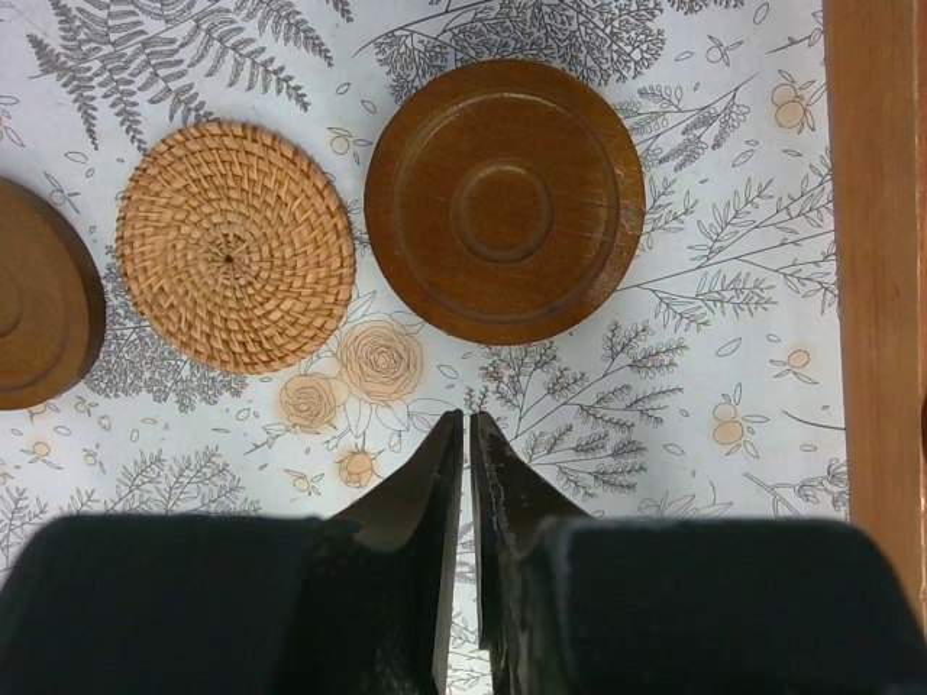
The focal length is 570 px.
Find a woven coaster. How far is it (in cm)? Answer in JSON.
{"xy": [236, 249], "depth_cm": 24.0}
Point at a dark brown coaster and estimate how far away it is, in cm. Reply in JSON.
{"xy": [503, 199], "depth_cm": 22.2}
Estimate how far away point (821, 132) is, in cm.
21.3
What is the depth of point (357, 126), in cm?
22.8
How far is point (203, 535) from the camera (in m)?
0.03
